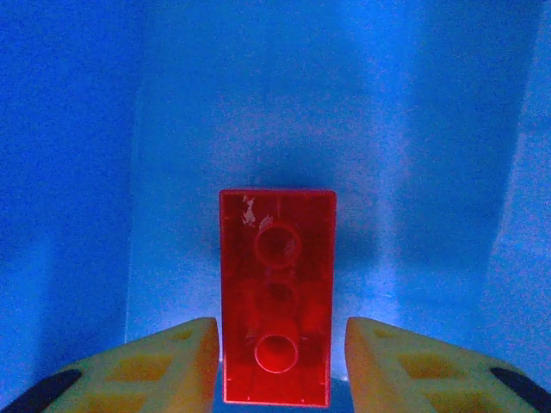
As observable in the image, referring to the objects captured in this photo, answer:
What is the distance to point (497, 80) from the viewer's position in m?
0.105

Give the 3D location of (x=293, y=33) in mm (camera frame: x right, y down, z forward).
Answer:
(5, -57, 108)

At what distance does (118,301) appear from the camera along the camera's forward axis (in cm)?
11.5

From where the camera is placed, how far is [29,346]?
7.6 cm

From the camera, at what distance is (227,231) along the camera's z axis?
93 millimetres

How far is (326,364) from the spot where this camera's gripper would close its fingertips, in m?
0.016

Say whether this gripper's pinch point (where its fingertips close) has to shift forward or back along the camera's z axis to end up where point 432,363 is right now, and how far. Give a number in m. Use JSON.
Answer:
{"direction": "back", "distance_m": 0.023}

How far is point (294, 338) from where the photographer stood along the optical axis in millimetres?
95

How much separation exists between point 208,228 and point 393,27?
0.089m

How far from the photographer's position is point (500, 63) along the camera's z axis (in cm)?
10.4

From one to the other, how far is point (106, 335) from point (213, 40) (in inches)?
4.04

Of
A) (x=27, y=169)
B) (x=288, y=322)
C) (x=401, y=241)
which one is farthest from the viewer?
(x=401, y=241)

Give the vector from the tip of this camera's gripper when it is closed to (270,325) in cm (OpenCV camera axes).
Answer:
(-0.3, -0.2, 0.2)

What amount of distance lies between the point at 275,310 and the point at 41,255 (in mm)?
60

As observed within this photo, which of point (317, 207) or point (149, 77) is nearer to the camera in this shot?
point (317, 207)

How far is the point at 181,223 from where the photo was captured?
4.64 inches

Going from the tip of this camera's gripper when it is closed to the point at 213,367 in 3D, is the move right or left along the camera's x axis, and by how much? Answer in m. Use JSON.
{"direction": "left", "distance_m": 0.018}

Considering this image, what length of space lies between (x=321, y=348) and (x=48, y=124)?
8.9 cm

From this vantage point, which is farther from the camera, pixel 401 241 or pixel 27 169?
pixel 401 241

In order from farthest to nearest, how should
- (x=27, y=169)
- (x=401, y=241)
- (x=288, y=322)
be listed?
(x=401, y=241) → (x=288, y=322) → (x=27, y=169)

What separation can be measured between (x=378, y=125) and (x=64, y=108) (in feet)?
0.294

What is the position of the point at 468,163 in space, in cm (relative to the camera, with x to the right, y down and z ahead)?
(6.3, -1.5, 11.0)

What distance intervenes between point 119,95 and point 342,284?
95 mm

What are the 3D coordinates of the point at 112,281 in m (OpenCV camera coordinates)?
(-0.054, 0.024, 0.110)

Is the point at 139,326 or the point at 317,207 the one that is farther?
the point at 139,326

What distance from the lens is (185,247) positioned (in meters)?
0.119

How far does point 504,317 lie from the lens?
0.378 ft
